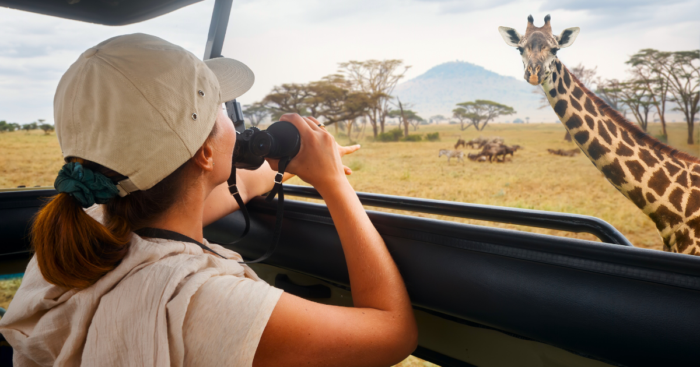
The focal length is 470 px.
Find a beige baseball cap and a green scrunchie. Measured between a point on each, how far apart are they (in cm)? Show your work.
Beige baseball cap: at (143, 106), depth ≈ 56.6 cm
Green scrunchie: at (84, 184), depth ≈ 55.7 cm
Difference in the image plane ≈ 11.4 cm
Depth difference = 56.6 - 55.7 = 0.9 cm
Total distance = sqrt(difference in the image plane^2 + depth difference^2) = sqrt(11.4^2 + 0.9^2) = 11.4 cm
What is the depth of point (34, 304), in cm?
57.7
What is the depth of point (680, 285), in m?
0.587
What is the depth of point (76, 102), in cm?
56.7
